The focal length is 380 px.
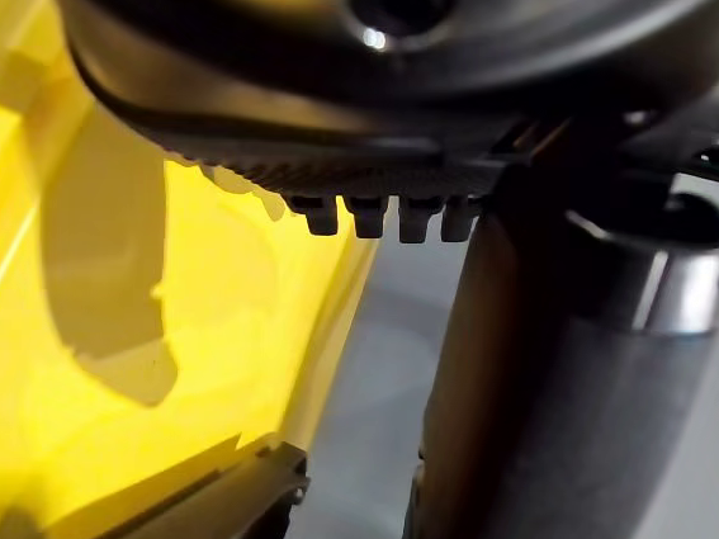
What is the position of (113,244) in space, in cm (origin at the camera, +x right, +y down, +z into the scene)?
(-6.4, -0.6, 10.3)

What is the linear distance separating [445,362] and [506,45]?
4.8cm

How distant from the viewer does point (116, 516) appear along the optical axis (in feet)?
0.434

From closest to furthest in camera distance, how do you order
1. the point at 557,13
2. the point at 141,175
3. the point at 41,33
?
the point at 557,13 < the point at 41,33 < the point at 141,175

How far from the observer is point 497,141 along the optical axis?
0.167ft

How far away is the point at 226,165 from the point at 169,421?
0.416ft

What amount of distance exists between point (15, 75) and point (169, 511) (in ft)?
0.519

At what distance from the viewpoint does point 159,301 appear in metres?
0.127

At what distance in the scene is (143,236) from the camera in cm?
11.3

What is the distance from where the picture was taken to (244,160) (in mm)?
62

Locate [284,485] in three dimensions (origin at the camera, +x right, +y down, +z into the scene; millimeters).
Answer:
(-47, 135, 234)

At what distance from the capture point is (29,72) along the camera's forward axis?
74 millimetres

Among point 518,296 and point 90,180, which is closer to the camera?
point 518,296

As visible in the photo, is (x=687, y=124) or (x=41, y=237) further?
(x=41, y=237)

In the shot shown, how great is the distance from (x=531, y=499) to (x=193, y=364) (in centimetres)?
14.3

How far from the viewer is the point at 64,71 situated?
0.260ft

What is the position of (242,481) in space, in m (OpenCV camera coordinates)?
(-0.065, 0.119, 0.211)

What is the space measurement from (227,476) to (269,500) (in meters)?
0.027

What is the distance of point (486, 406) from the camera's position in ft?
0.176

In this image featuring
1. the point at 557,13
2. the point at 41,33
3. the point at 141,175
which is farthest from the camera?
the point at 141,175

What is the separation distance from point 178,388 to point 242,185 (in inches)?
3.33

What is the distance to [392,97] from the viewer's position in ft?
0.150

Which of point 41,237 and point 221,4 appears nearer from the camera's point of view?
point 221,4
